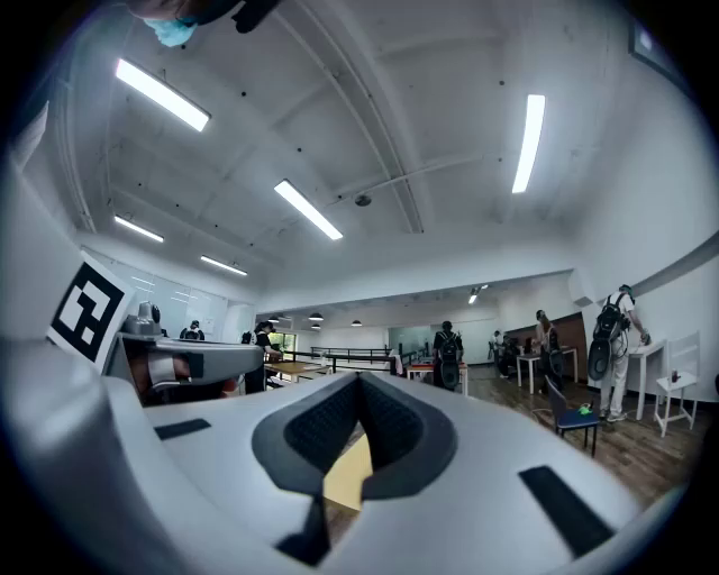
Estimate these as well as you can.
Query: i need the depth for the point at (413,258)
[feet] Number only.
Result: 11.0
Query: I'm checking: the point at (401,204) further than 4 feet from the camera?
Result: yes
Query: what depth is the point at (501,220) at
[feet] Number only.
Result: 8.6
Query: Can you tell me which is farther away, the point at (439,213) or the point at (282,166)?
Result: point at (439,213)
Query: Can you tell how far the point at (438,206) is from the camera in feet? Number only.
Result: 9.3
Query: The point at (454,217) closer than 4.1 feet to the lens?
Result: no
